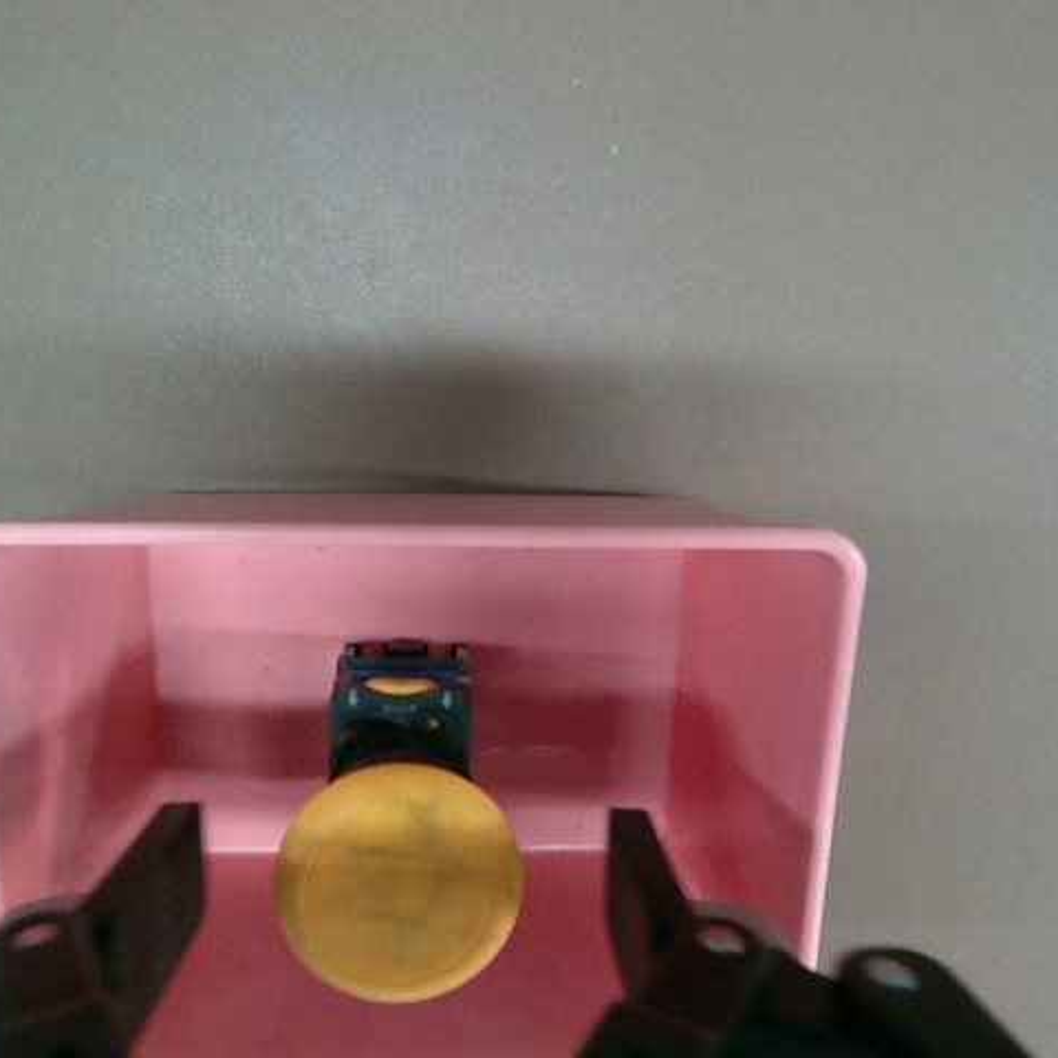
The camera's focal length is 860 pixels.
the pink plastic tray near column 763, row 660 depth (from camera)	6.6 in
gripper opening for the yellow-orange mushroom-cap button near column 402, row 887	1.5 in
